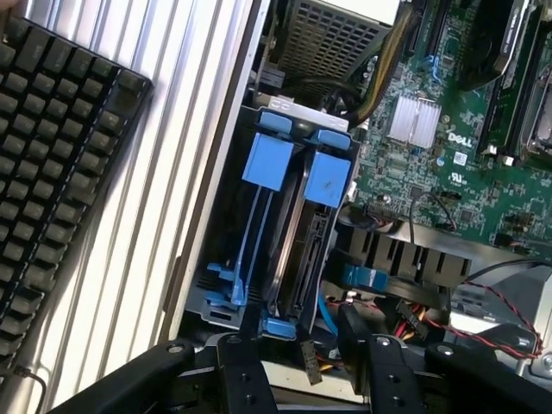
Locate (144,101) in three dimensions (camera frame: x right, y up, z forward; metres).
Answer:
(-0.120, 0.100, 0.310)

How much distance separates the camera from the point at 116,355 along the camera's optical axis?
0.333 m

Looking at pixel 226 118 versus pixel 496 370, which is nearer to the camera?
pixel 496 370

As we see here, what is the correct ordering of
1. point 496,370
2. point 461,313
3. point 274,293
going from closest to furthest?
point 496,370 < point 274,293 < point 461,313

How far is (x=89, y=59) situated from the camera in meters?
0.287

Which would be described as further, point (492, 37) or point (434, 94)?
point (434, 94)

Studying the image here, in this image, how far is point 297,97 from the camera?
0.260 metres

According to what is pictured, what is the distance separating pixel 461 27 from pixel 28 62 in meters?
0.401

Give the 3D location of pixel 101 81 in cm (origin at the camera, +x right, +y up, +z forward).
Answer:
(-15.2, 11.3, 29.3)

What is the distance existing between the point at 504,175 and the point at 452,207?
0.065 meters

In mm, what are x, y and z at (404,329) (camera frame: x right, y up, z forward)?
(91, -83, 237)

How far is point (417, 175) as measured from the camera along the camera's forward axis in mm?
333

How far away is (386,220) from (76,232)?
0.946 ft

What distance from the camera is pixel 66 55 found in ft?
0.937

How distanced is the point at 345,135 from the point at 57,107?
24.8cm

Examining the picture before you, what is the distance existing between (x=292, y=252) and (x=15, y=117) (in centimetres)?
26.9

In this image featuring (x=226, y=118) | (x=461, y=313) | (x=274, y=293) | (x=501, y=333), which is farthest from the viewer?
(x=461, y=313)

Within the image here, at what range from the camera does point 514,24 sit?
267mm

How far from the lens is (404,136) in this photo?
322 millimetres

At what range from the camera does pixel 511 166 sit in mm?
344

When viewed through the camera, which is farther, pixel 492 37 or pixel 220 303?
pixel 492 37

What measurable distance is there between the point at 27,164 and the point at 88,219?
6.6cm

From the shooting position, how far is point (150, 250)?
1.091ft
